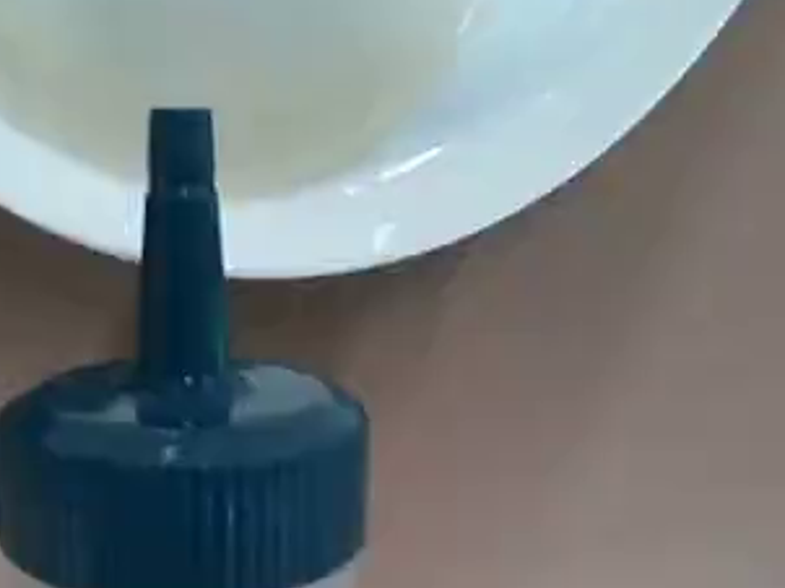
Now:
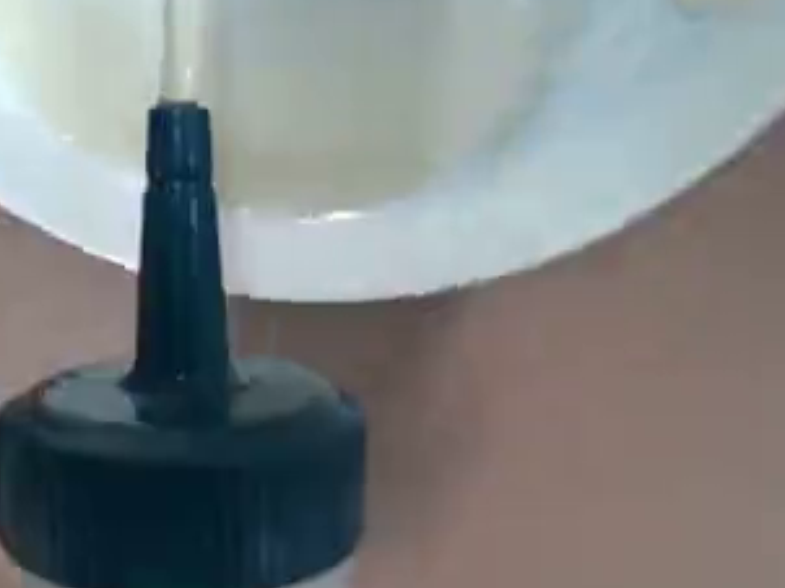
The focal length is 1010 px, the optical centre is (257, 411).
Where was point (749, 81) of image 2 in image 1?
[669, 35]
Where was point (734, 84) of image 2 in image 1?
[654, 39]
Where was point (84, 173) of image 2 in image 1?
[13, 126]
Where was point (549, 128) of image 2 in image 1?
[486, 95]
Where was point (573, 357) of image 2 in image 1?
[482, 380]
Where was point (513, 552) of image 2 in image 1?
out of view
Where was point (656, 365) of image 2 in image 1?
[556, 385]
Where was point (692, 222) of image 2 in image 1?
[590, 220]
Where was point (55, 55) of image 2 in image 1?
out of view
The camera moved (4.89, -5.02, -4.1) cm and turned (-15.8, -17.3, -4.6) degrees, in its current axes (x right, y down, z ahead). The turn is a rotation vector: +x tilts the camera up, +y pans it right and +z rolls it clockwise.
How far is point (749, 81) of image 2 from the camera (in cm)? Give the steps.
Match in image 1: (669, 35)
Lens distortion: small
Corrected for the turn = (669, 35) rotated by (15.8, 17.3, 4.6) degrees = (1279, -406)
Parallax in x = 1279 - 749 = 530 px
Pixels from centre = 1279 - 257 = 1022 px
Depth = (focal length × move right - pixels from centre × move ahead) / parallax = (1010 × 4.89 - 1022 × (-4.1)) / 530 = (4938.9 - (-4190.2)) / 530 = 9129.1 / 530 = 17.2 cm
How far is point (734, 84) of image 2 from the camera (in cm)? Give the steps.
Match in image 1: (654, 39)
Lens distortion: small
Corrected for the turn = (654, 39) rotated by (15.8, 17.3, 4.6) degrees = (1250, -396)
Parallax in x = 1250 - 734 = 516 px
Pixels from centre = 1250 - 257 = 993 px
Depth = (focal length × move right - pixels from centre × move ahead) / parallax = (1010 × 4.89 - 993 × (-4.1)) / 516 = (4938.9 - (-4071.3)) / 516 = 9010.2 / 516 = 17.5 cm
